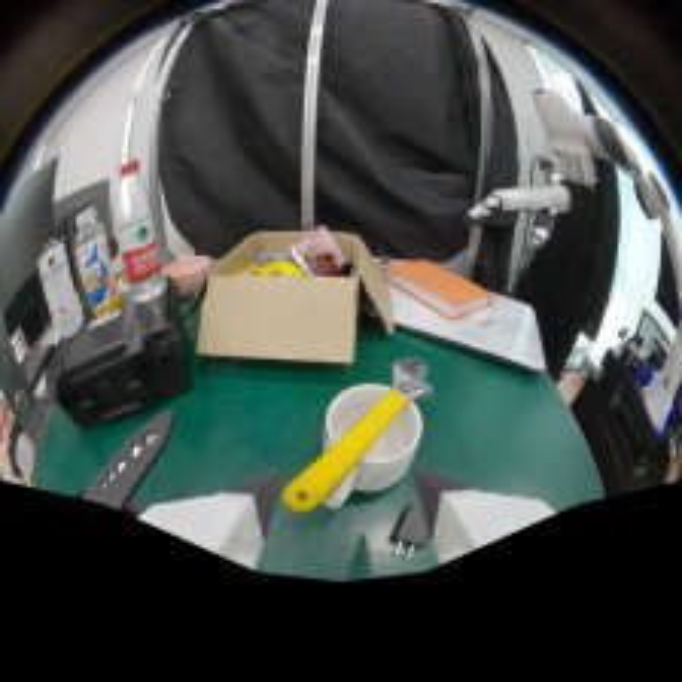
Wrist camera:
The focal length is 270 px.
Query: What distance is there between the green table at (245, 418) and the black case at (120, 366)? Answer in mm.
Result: ~186 mm.
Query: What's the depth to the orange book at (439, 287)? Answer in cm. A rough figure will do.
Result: ~54 cm.
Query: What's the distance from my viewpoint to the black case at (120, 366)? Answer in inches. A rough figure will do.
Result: ~10 in.
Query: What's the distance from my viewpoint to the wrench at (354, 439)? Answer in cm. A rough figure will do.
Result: ~20 cm.
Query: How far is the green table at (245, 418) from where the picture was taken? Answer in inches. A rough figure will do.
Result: ~13 in.
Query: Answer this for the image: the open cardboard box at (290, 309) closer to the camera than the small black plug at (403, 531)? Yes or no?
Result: No.
